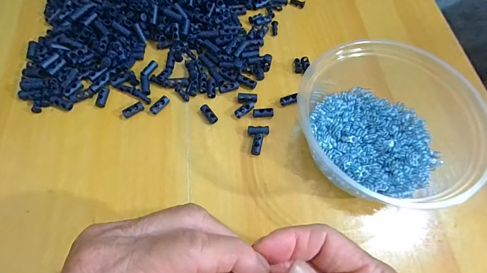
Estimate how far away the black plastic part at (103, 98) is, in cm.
27.2
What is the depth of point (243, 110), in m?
0.27
